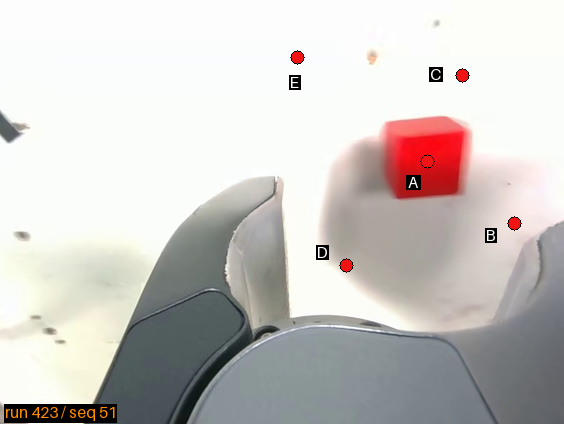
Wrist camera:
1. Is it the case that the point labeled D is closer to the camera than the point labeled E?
no
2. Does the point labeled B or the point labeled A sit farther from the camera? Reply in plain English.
Seen from the camera, of the point labeled B and the point labeled A the further one is the point labeled B.
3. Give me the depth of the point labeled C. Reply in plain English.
The estimated depth of the point labeled C from the camera is 21.2 centimetres.
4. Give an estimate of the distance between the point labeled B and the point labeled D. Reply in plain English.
The point labeled B and the point labeled D are 12.8 centimetres apart.
